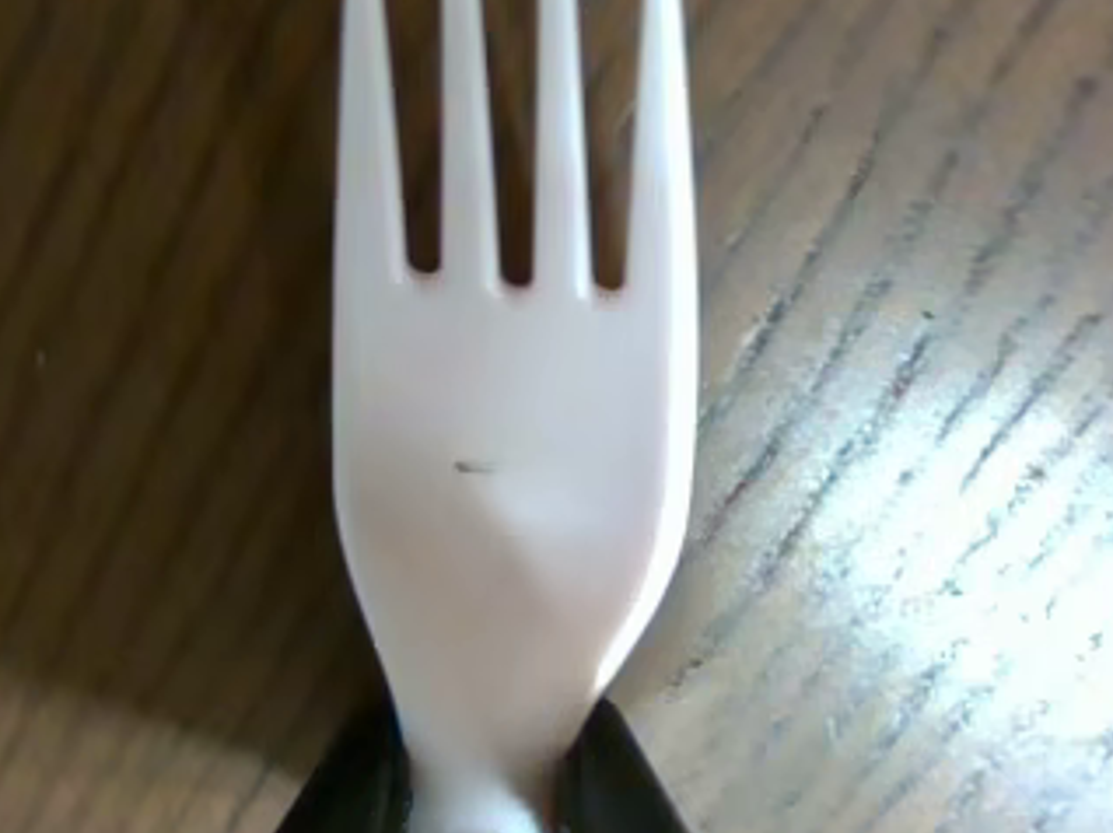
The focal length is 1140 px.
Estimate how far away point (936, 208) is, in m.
0.076
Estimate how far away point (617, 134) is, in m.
0.075
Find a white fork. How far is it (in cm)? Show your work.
Location: (512, 393)
Endpoints: (334, 465), (691, 465)
Span in pixels = 691 - 334 = 357 px
Real span: about 2.5 cm
Depth = focal length * real span / span in pixels = 1140 * 2.5 / 357 = 8.0 cm
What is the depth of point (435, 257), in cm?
7.8
